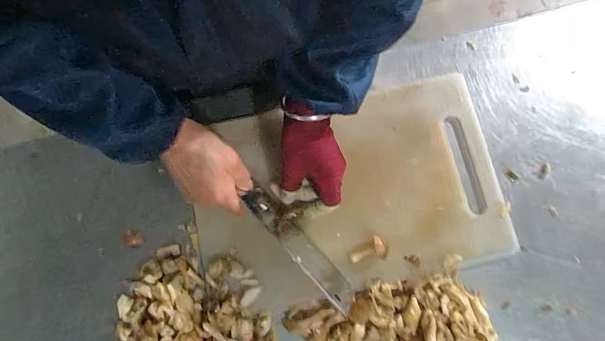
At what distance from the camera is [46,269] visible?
1.625 ft

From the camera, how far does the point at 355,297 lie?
0.454 metres

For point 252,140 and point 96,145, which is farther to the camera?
point 252,140

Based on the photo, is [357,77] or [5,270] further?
[5,270]

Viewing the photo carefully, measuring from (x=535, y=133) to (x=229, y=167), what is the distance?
1.367 feet

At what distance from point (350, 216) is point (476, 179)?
0.173 meters

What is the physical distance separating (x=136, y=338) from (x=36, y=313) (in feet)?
0.456

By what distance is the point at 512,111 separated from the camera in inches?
21.01

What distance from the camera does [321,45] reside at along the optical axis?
14.25 inches

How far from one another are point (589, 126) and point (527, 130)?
0.089 meters

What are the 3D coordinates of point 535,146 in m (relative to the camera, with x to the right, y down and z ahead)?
(0.314, -0.032, 0.514)

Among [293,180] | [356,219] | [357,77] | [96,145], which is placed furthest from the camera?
[356,219]

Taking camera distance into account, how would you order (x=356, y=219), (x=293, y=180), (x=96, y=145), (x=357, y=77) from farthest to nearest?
(x=356, y=219)
(x=293, y=180)
(x=357, y=77)
(x=96, y=145)

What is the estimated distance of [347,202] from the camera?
49.3 centimetres

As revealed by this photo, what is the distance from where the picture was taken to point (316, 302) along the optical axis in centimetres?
46.3

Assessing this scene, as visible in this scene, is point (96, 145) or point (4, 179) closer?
point (96, 145)

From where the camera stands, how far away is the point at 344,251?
1.563 feet

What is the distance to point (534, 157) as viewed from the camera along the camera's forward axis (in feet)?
1.660

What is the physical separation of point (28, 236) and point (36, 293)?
0.076 meters

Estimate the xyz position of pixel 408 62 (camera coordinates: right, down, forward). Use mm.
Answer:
(150, -153, 539)

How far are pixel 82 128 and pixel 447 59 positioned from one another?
1.517ft

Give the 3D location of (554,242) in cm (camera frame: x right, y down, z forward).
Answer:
(31.7, 9.1, 47.9)

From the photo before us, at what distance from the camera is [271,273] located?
0.468 m
